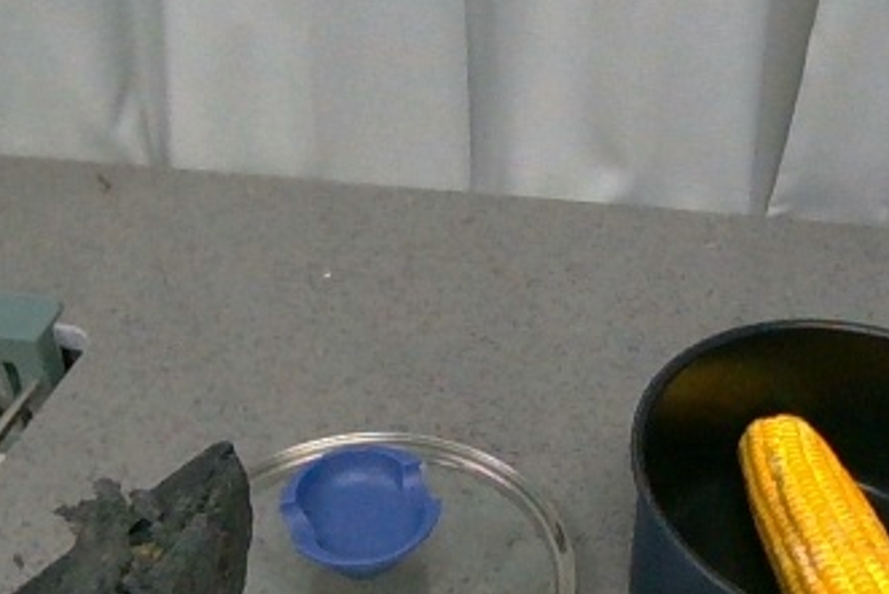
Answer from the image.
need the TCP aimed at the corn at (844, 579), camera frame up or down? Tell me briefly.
Down, toward the corn at (844, 579).
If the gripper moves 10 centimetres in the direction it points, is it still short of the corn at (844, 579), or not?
Yep
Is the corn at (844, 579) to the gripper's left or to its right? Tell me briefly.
Right, I think.
